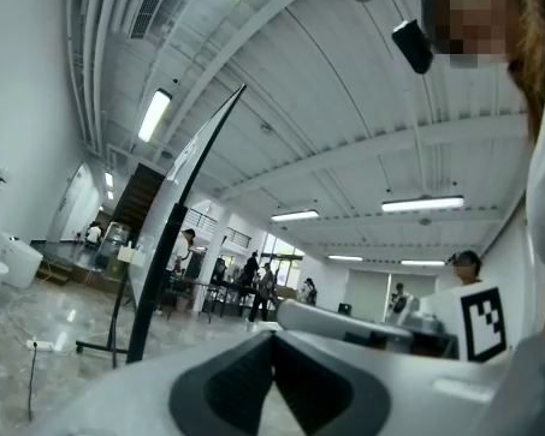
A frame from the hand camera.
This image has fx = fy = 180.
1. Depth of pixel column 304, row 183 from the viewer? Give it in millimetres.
About 2973mm
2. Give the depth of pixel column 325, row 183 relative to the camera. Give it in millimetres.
About 2819mm
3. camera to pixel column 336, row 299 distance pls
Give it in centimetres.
About 419.2cm
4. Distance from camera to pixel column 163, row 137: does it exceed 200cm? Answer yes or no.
Yes
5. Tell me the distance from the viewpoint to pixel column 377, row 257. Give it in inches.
About 167.8in
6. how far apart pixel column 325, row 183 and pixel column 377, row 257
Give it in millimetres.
About 2817mm
